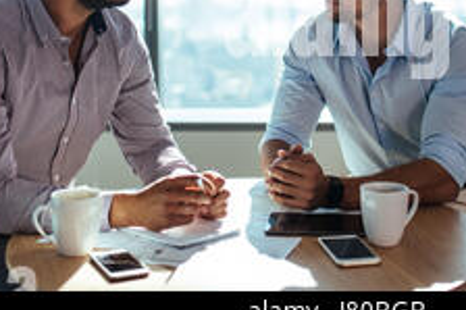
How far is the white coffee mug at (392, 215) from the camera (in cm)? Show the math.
Edges: (388, 182), (388, 248)
True span across the line of sight ≈ 11.5 cm
Span in pixels = 248 - 182 = 66 px
Focal length ≈ 740 px
Distance from the camera = focal length * true span / span in pixels = 740 * 11.5 / 66 = 128.9 cm
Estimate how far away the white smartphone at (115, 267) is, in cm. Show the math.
Edges: (89, 255), (149, 274)
True span across the line of sight ≈ 10.1 cm
Span in pixels = sqrt((149 - 89)^2 + (274 - 255)^2) = 63 px
Distance from the camera = focal length * true span / span in pixels = 740 * 10.1 / 63 = 118.6 cm
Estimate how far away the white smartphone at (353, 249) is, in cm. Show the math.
Edges: (318, 238), (381, 262)
True span across the line of sight ≈ 11.4 cm
Span in pixels = sqrt((381 - 318)^2 + (262 - 238)^2) = 67 px
Distance from the camera = focal length * true span / span in pixels = 740 * 11.4 / 67 = 125.9 cm
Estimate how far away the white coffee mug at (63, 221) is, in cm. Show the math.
Edges: (31, 221), (102, 221)
True span across the line of sight ≈ 12.0 cm
Span in pixels = 102 - 31 = 71 px
Distance from the camera = focal length * true span / span in pixels = 740 * 12.0 / 71 = 125.1 cm
